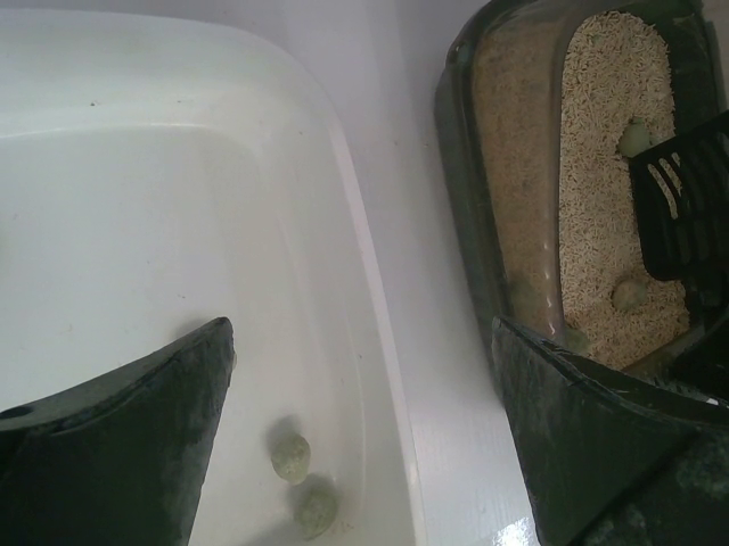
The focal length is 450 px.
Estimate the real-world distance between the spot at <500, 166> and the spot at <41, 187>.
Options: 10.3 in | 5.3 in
10.3 in
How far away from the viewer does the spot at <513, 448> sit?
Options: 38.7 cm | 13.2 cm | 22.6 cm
38.7 cm
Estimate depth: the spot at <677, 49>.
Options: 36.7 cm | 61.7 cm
36.7 cm
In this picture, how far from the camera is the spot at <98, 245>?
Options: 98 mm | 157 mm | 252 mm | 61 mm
252 mm
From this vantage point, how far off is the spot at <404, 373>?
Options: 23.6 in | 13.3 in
13.3 in
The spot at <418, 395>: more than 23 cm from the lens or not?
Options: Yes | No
Yes
